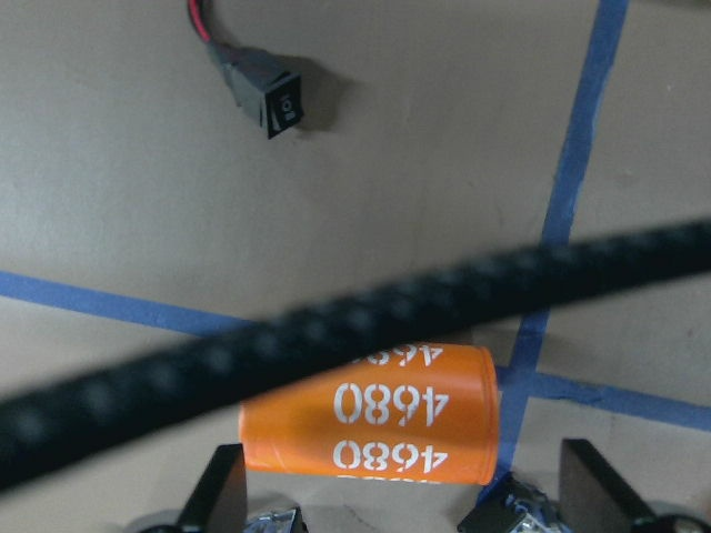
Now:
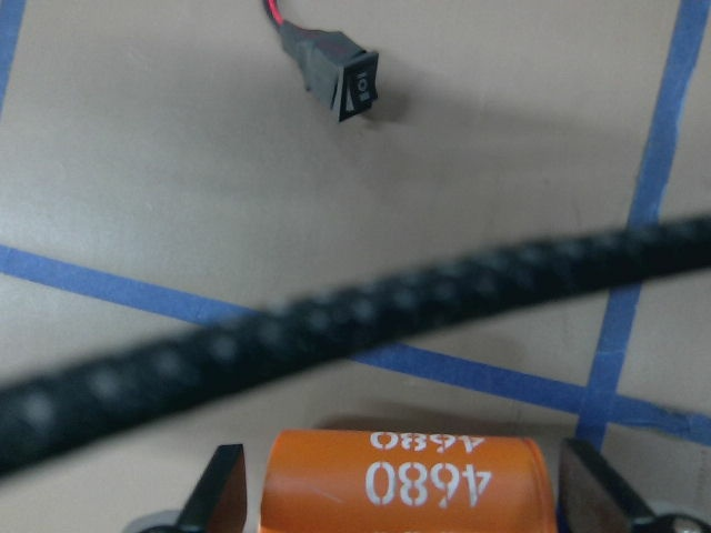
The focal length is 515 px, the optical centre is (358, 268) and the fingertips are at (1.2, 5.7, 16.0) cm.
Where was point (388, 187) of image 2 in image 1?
[323, 194]
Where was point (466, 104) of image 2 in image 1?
[392, 112]
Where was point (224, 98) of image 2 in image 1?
[159, 115]
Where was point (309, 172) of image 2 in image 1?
[247, 183]
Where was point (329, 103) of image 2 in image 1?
[258, 121]
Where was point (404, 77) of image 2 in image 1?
[332, 86]
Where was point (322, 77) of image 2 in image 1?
[249, 98]
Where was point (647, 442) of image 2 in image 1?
[563, 412]
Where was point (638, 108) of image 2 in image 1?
[556, 108]
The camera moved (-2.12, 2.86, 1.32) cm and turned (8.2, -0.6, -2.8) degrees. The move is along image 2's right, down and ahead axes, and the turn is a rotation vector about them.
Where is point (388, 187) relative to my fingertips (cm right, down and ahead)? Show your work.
In image 1: (323, 194)
Lens distortion: small
Without the rotation = (323, 194) rotated by (-8.2, 0.6, 2.8) degrees = (331, 267)
Shift in y = 267 - 187 = 80 px
Pixels from centre = 267 - 268 = -1 px
Depth = (focal length × move down - pixels from centre × move ahead) / shift = (515 × 2.86 - (-1) × 1.32) / 80 = (1472.9 - (-1.32)) / 80 = 1474.22 / 80 = 18.4 cm
Right of the camera = (x - centre x) × depth / focal length = (388 - 358) × 18.4 / 515 = 1.1 cm
Down from the camera = (y - centre y) × depth / focal length = (187 - 268) × 18.4 / 515 = -2.9 cm
Offset = (right, down, depth) - fingertips = (1.1, -2.9, 18.4) - (1.2, 5.7, 16.0) = (-0.1, -8.6, 2.4) cm
Between the fingers? no
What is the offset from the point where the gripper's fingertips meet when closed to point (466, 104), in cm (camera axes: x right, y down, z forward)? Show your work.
In image 1: (392, 112)
Lens distortion: small
Without the rotation = (392, 112) rotated by (-8.2, 0.6, 2.8) degrees = (402, 191)
Shift in y = 191 - 104 = 87 px
Pixels from centre = 191 - 268 = -77 px
Depth = (focal length × move down - pixels from centre × move ahead) / shift = (515 × 2.86 - (-77) × 1.32) / 87 = (1472.9 - (-101.64)) / 87 = 1574.54 / 87 = 18.1 cm
Right of the camera = (x - centre x) × depth / focal length = (466 - 358) × 18.1 / 515 = 3.8 cm
Down from the camera = (y - centre y) × depth / focal length = (104 - 268) × 18.1 / 515 = -5.8 cm
Offset = (right, down, depth) - fingertips = (3.8, -5.8, 18.1) - (1.2, 5.7, 16.0) = (2.6, -11.5, 2.1) cm
Between the fingers? no
